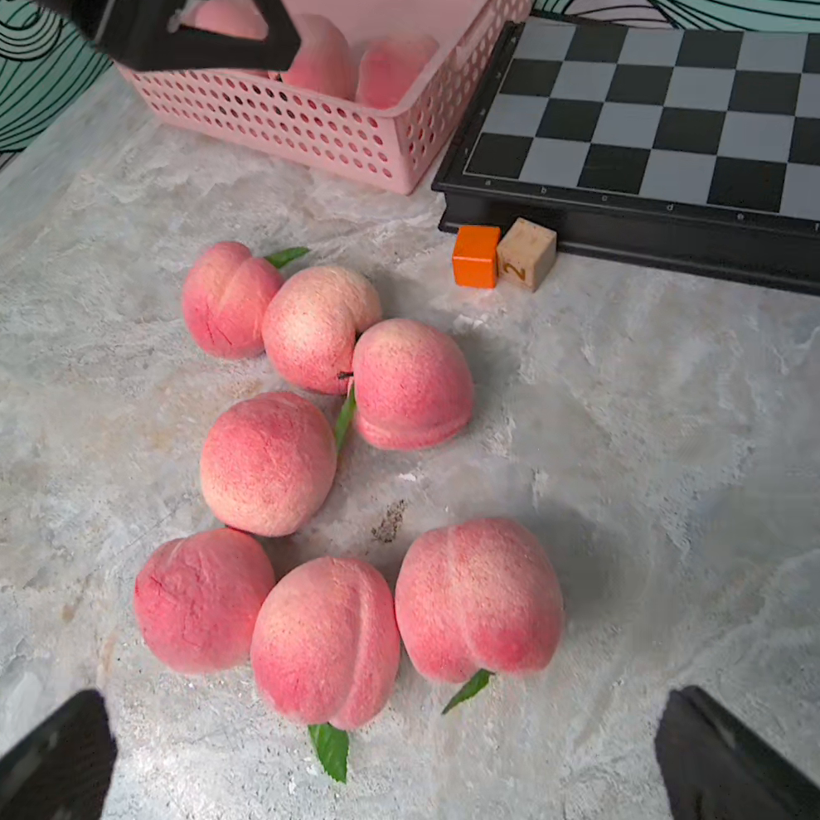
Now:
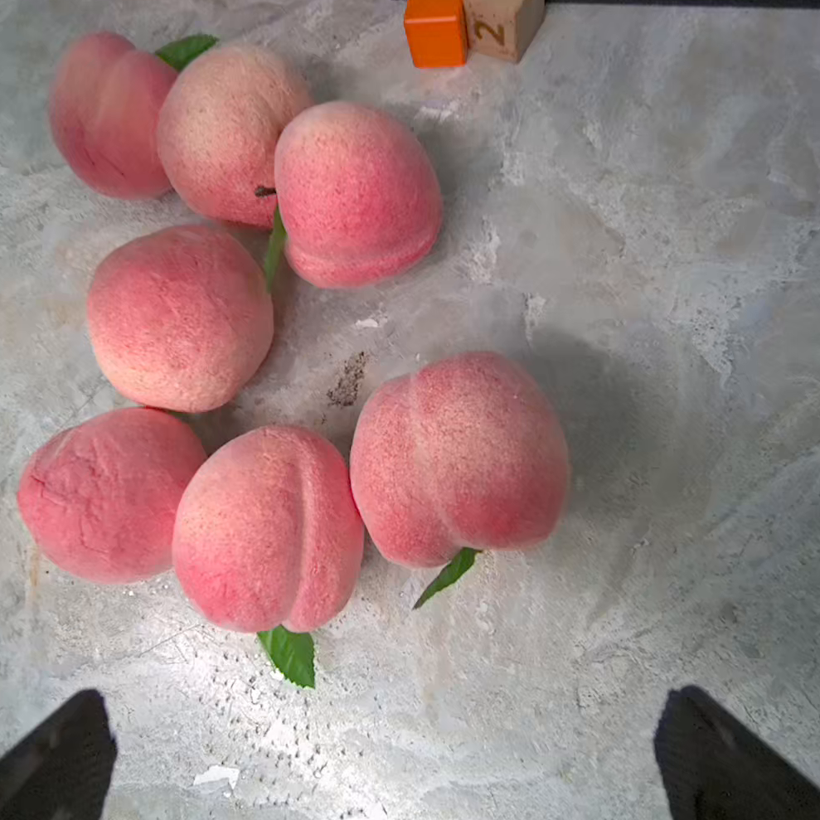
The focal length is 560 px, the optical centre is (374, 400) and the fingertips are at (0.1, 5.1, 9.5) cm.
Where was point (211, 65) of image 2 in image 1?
[313, 281]
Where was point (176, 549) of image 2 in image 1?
[256, 647]
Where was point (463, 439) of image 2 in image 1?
[487, 584]
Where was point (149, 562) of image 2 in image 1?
[226, 657]
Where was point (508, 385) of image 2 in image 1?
[521, 546]
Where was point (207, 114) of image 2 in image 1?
[308, 316]
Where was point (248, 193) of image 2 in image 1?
[329, 372]
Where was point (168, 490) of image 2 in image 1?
[250, 599]
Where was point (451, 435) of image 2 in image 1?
[478, 580]
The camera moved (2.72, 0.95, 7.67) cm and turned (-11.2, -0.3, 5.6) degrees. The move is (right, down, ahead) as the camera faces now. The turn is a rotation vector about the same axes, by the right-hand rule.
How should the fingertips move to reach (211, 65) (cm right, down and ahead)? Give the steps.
Same point in image 1: (313, 281)
Lens distortion: small, but non-square pixels can throw off triangulation
Depth by eye ≈ 25.3 cm
Right of the camera ≈ -7.5 cm
Down from the camera ≈ -14.2 cm
From the fingertips = (right, down, depth) - fingertips = (-7.5, -14.2, 25.3) - (0.1, 5.1, 9.5) = (-7.6, -19.3, 15.8) cm
Would closing now pinch that exact spot? no
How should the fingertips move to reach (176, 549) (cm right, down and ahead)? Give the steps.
Same point in image 1: (256, 647)
Lens distortion: small
Without the rotation = (256, 647) rotated by (11.2, 0.3, -5.6) degrees = (284, 534)
Parallax in x = 284 - 176 = 108 px
Pixels from centre = 284 - 374 = -90 px
Depth = (focal length · move right - pixels from centre · move ahead) / parallax = (560 · 2.72 - (-90) · 7.67) / 108 = (1523.2 - (-690.3)) / 108 = 2213.5 / 108 = 20.5 cm
Right of the camera ≈ -7.3 cm
Down from the camera ≈ 5.1 cm
From the fingertips = (right, down, depth) - fingertips = (-7.3, 5.1, 20.5) - (0.1, 5.1, 9.5) = (-7.4, 0.0, 11.0) cm
Would closing now pinch that exact spot? no
